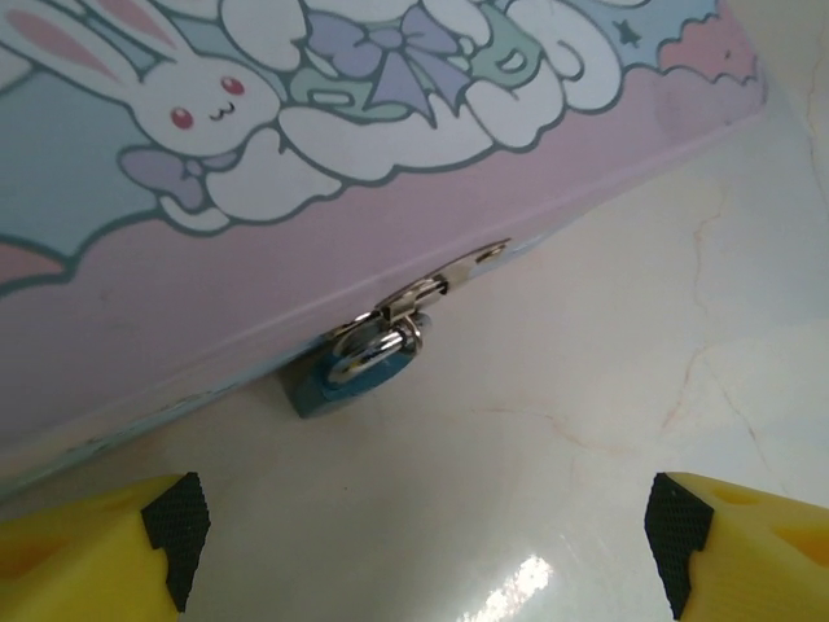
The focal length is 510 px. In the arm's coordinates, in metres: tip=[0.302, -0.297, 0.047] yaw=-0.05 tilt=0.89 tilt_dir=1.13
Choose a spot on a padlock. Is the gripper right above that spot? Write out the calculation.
Padlock: at (352, 371)
Spot straight below the gripper: (368, 500)
Error right in the picture ≈ -0.016 m
Error up in the picture ≈ 0.021 m
Picture right, in the arm's axes = (cos(yaw), sin(yaw)) = (cos(-0.05), sin(-0.05)) = (0.999, -0.050)
Picture up, in the arm's axes = (-sin(yaw), cos(yaw)) = (0.050, 0.999)
Move = error right × picture right + error up × picture up = -0.016 × (0.999, -0.050) + 0.021 × (0.050, 0.999) = (-0.015, 0.022) m
Target = tip + move = (0.302, -0.297) + (-0.015, 0.022) = (0.287, -0.275) m
Length of the move = √((-0.015)² + 0.022²) = 0.027 m
Lined up (within 0.02 m)? 0.027 ≥ 0.02, so no
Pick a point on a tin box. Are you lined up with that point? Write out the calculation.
Tin box: at (193, 156)
Spot straight below the gripper: (368, 500)
Error right in the picture ≈ -0.045 m
Error up in the picture ≈ 0.031 m
Picture right, in the arm's axes = (cos(yaw), sin(yaw)) = (cos(-0.05), sin(-0.05)) = (0.999, -0.050)
Picture up, in the arm's axes = (-sin(yaw), cos(yaw)) = (0.050, 0.999)
Move = error right × picture right + error up × picture up = -0.045 × (0.999, -0.050) + 0.031 × (0.050, 0.999) = (-0.043, 0.033) m
Target = tip + move = (0.302, -0.297) + (-0.043, 0.033) = (0.259, -0.264) m
Length of the move = √((-0.043)² + 0.033²) = 0.054 m
Lined up (within 0.02 m)? 0.054 ≥ 0.02, so no
